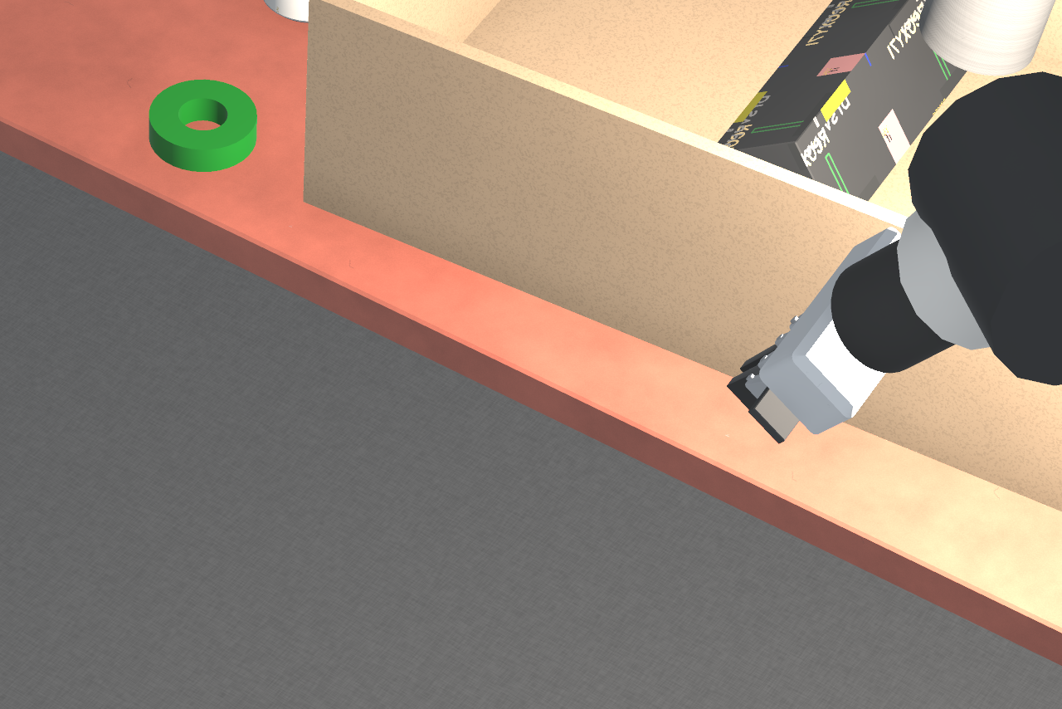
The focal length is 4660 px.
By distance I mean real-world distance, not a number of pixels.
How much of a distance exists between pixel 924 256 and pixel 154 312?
171.2 centimetres

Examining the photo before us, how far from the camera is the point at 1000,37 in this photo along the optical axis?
2.971 m

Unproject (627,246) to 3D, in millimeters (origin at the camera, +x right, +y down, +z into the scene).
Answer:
(60, -66, 2871)

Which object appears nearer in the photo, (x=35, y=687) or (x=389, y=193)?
(x=389, y=193)

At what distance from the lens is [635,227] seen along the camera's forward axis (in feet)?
9.375

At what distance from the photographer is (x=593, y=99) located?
2.818 meters

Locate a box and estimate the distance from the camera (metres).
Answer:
(848, 96), 2.954 metres

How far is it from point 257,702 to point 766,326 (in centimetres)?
86.7

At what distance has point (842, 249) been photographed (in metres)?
2.782

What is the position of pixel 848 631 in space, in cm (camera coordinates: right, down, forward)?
(25.1, 21.9, 368.1)

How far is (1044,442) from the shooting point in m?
2.796

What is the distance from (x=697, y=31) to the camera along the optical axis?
10.282 ft

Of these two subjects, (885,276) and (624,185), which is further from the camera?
(624,185)

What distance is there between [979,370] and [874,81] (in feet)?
0.883

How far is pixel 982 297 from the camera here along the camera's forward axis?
220.6 cm

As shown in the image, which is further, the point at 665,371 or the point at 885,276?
the point at 665,371

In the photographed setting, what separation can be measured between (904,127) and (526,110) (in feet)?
0.950

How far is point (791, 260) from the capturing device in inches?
110.58
